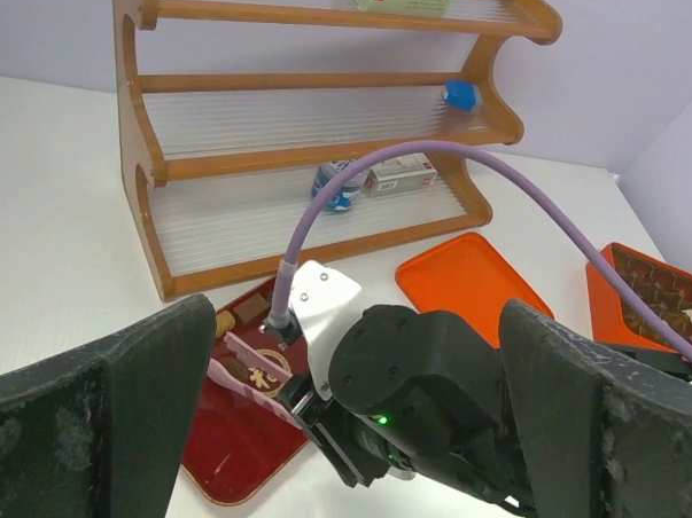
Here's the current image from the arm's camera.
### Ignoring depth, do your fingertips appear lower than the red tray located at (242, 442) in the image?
no

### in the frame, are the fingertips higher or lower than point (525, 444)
higher

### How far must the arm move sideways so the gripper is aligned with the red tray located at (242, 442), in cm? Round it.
left by 12 centimetres

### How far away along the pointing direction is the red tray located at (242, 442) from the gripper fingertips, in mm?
about 71 millimetres

